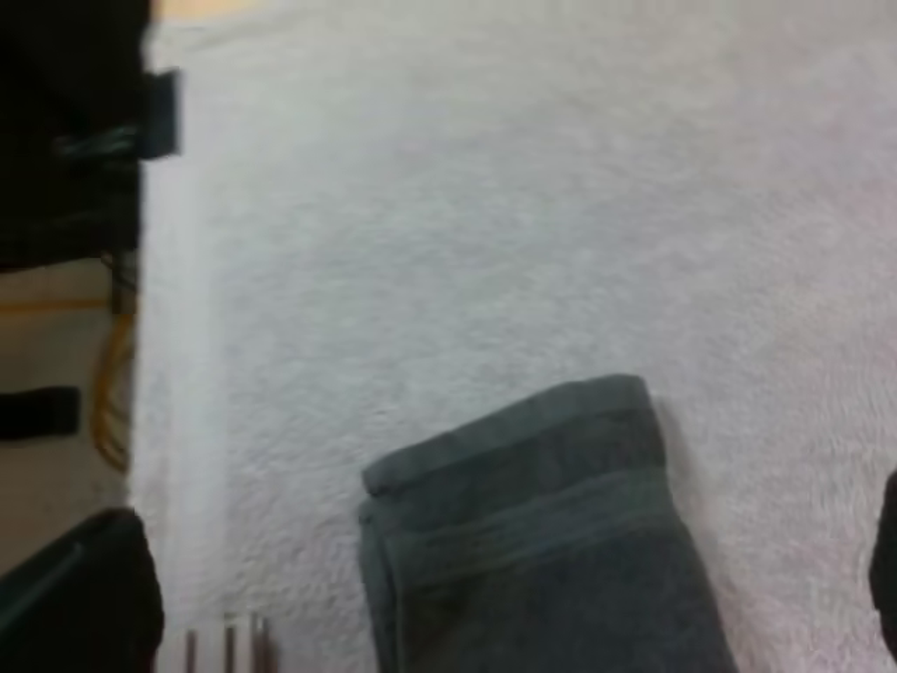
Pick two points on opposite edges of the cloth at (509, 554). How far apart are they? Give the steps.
True size: about 13.9 cm
Opposite edges: (365, 583), (680, 521)
Apparent size = sqrt((680 - 365)^2 + (583 - 521)^2) = 321 px
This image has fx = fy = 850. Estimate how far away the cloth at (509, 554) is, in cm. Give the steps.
Depth = focal length * true size / apparent size = 850 * 13.9 / 321 = 36.8 cm
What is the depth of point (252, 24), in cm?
57.4
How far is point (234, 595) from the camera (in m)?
0.41
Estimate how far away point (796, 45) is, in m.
0.47
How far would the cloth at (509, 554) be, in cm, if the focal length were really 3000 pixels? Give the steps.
Depth = focal length * true size / apparent size = 3000 * 13.9 / 321 = 129.9 cm
